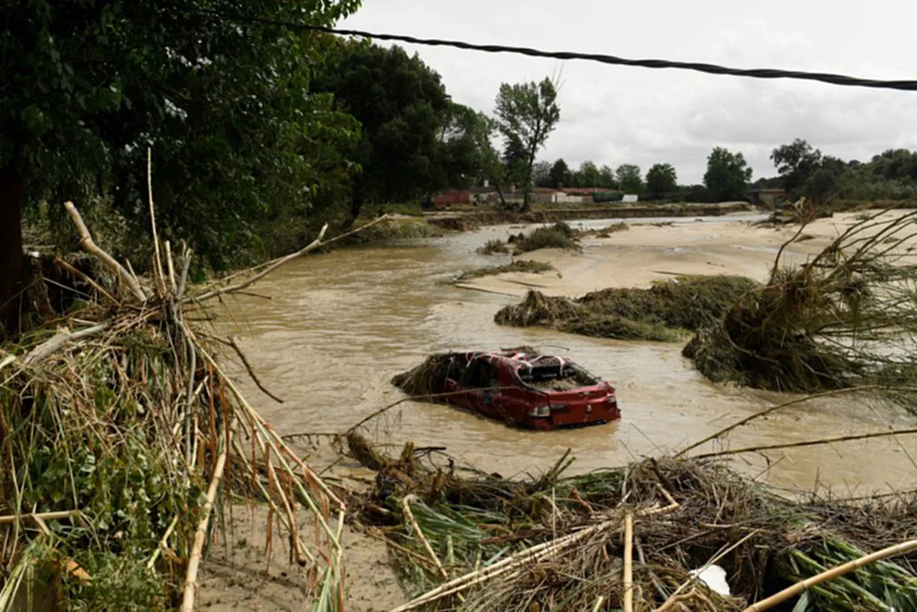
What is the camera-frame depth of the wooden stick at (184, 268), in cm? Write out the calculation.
Edge pixels: (188, 246), (179, 301)
True size parallel to the image plane: about 36.1 cm
Size in the image = sqrt((188 - 179)^2 + (301 - 246)^2) = 56 px
Focal length: about 810 px
Distance from the camera = focal length * true size / size in the image = 810 * 36.1 / 56 = 522.2 cm
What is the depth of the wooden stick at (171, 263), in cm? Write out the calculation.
Edge pixels: (166, 240), (174, 293)
True size parallel to the image plane: about 35.2 cm
Size in the image = sqrt((174 - 166)^2 + (293 - 240)^2) = 54 px
Distance from the camera = focal length * true size / size in the image = 810 * 35.2 / 54 = 528.0 cm
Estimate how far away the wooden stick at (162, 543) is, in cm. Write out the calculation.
Edge pixels: (178, 517), (147, 569)
True size parallel to the image plane: about 32.1 cm
Size in the image = sqrt((178 - 147)^2 + (569 - 517)^2) = 61 px
Distance from the camera = focal length * true size / size in the image = 810 * 32.1 / 61 = 426.2 cm
